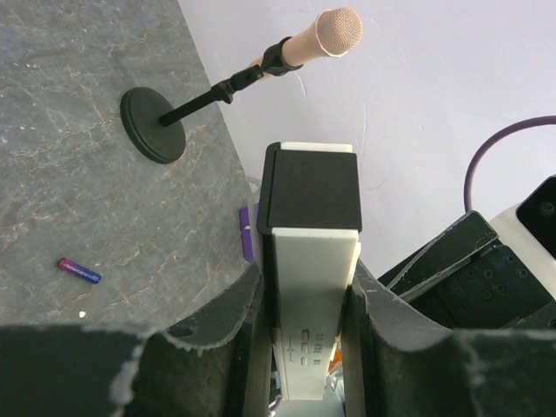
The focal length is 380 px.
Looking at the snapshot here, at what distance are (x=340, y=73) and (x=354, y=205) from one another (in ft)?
2.417

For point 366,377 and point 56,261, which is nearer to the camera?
point 366,377

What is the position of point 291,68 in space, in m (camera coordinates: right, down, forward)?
(0.018, -0.182, 0.486)

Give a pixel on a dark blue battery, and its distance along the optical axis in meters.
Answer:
[79,271], 0.391 meters

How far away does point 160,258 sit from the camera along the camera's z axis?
50.9cm

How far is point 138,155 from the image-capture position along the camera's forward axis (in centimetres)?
53.0

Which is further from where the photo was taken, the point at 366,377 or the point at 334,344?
the point at 334,344

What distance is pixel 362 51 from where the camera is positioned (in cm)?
73.4

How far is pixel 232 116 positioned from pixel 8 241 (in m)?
0.531

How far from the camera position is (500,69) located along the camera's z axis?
2.163ft

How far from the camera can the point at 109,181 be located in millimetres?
473

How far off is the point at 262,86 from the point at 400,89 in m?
0.290

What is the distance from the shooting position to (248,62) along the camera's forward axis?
815 millimetres

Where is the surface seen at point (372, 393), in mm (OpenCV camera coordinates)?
(17, 34, 67)

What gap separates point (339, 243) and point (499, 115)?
74.7cm

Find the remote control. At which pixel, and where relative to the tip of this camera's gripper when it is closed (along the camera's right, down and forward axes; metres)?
[311,252], offset (-0.004, -0.010, -0.063)

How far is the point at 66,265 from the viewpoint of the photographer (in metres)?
0.383

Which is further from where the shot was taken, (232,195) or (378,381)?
(232,195)

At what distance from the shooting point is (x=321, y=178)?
0.288 feet
